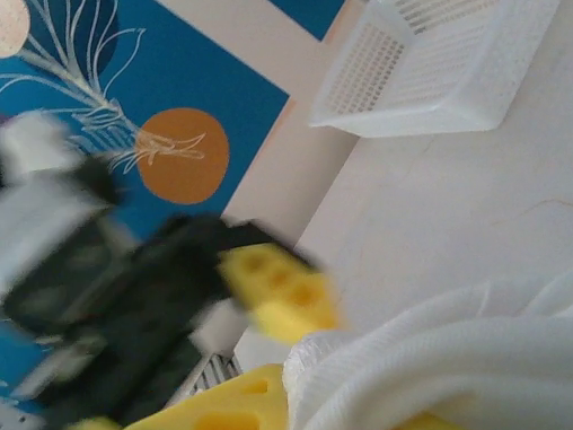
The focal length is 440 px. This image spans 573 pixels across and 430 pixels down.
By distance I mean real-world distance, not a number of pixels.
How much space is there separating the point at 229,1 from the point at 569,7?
47.9 cm

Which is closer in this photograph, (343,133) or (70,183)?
(70,183)

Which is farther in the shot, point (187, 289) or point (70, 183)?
point (187, 289)

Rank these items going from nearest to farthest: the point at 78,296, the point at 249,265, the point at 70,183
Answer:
the point at 70,183 < the point at 78,296 < the point at 249,265

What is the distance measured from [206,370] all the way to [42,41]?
618 millimetres

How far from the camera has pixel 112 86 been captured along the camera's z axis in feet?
2.25

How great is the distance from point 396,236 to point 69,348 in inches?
18.10

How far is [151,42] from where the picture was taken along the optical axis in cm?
69.3

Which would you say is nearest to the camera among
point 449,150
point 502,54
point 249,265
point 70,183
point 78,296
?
point 70,183

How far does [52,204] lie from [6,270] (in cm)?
2.3

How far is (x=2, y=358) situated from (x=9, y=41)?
0.47 metres

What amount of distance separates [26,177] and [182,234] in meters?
0.07

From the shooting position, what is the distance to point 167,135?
730mm

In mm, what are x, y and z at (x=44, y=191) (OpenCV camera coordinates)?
(-73, -7, 133)

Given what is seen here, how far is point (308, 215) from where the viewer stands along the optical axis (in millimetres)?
810

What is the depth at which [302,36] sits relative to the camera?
777 millimetres

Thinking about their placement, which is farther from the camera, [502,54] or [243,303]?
[502,54]

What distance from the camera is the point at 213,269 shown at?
198mm

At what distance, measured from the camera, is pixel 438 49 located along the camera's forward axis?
2.247ft

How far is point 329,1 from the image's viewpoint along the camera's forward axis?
78.1 centimetres

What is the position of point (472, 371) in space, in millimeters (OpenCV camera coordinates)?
(32, 27, 75)

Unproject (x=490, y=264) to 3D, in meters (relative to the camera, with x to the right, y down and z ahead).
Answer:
(0.200, 0.049, 0.431)

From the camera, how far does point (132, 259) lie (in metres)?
0.18
